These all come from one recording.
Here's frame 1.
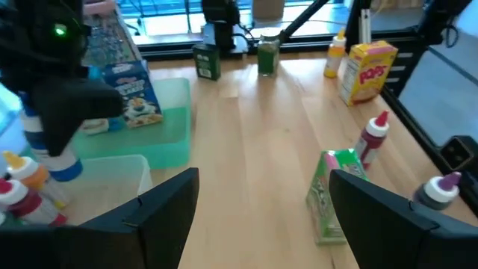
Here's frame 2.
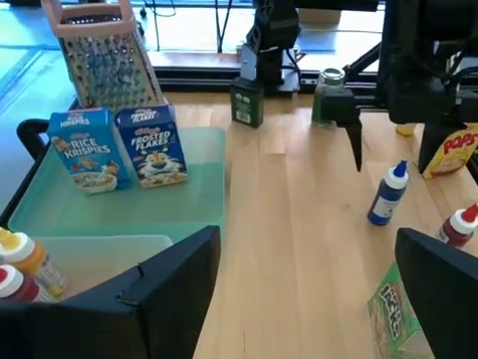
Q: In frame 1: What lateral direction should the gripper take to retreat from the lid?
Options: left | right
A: right
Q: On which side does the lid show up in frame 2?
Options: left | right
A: left
